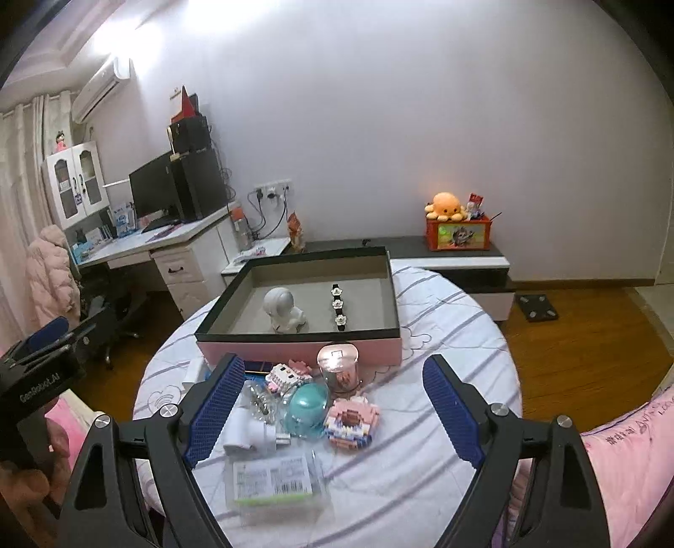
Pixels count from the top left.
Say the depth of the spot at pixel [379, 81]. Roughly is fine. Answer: Roughly 100cm
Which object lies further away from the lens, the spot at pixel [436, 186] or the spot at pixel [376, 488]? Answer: The spot at pixel [436, 186]
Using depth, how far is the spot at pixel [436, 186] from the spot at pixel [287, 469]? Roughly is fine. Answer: Roughly 142cm
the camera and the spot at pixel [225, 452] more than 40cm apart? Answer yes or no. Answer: No
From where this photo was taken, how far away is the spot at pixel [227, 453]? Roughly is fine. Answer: Roughly 21cm
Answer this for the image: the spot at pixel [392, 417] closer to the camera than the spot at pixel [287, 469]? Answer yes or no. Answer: No
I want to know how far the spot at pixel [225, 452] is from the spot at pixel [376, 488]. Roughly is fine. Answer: Roughly 15cm
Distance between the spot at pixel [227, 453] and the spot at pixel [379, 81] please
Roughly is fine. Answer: Roughly 150cm
